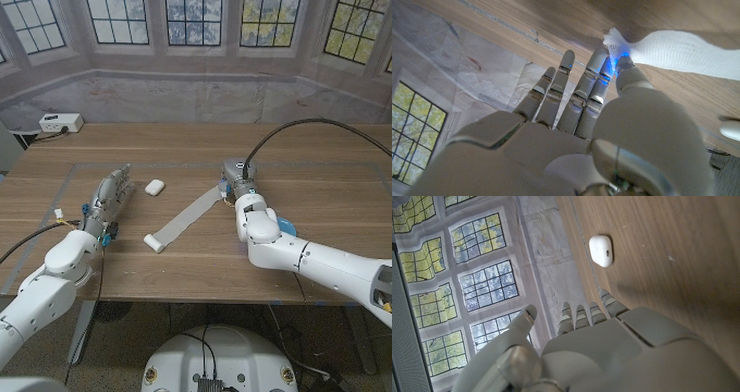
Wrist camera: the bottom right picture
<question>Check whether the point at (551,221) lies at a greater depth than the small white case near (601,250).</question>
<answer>Yes.</answer>
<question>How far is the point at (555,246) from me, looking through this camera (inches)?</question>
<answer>About 23.2in.</answer>
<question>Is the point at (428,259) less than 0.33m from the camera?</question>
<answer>No.</answer>
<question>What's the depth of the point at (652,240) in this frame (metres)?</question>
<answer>About 0.110m.</answer>
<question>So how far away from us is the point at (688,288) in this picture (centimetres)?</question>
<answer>About 9.1cm.</answer>
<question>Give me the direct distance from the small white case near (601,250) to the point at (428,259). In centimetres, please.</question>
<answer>About 91.1cm.</answer>
